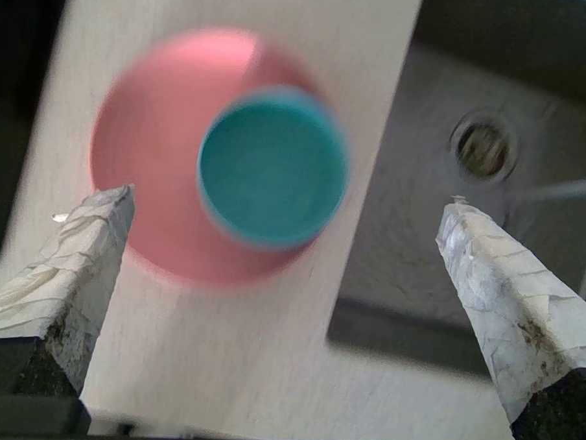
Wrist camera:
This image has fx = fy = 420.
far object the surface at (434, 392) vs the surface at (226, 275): the surface at (434, 392)
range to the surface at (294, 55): 0.36 m
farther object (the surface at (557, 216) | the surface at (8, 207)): the surface at (557, 216)
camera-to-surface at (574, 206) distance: 0.71 m
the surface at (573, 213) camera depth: 0.71 m
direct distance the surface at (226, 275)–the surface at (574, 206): 0.62 m
